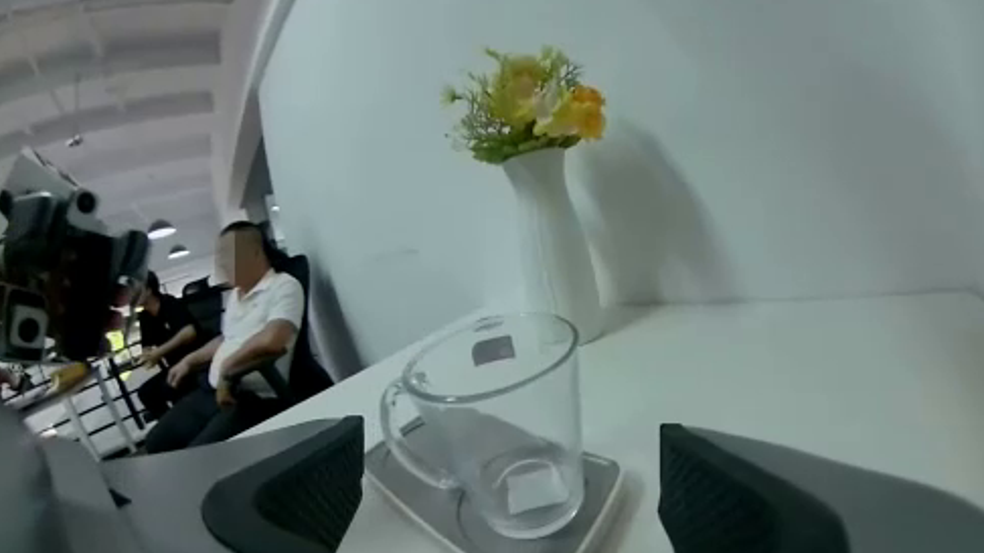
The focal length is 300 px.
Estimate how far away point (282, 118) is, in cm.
121.7
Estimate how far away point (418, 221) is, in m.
0.727
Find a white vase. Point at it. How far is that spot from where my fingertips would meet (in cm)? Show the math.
Where the fingertips would meet: pixel (487, 408), depth ≈ 10.7 cm
White vase: pixel (559, 286), depth ≈ 35.3 cm
Forward = object depth - fingertip depth = 35.3 - 10.7 = 24.6 cm
Right of the fingertips ≈ 7.0 cm
Down from the fingertips ≈ -2.7 cm
Straight-line distance = sqrt(forward^2 + right^2 + down^2) = sqrt(24.6^2 + 7.0^2 + (-2.7)^2) = 25.7 cm
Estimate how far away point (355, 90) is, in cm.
76.4
